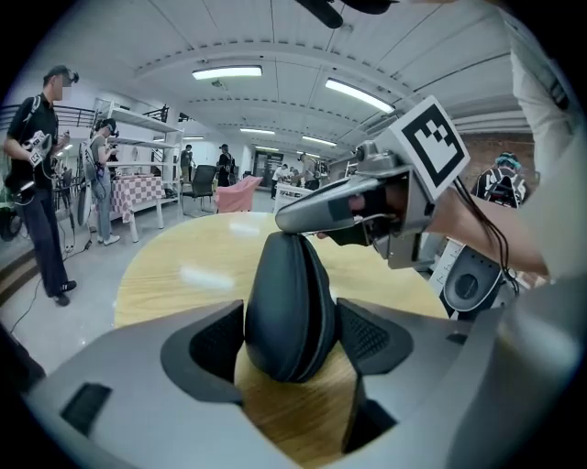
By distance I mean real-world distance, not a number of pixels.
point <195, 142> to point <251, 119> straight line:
269.9 cm
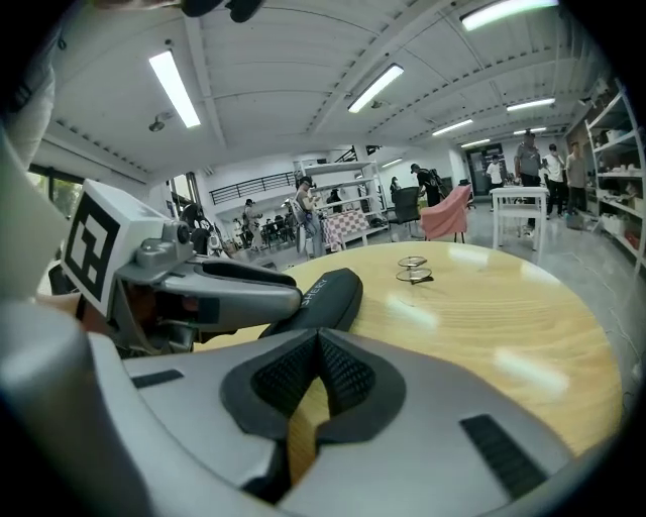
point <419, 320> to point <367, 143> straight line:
502.6 cm
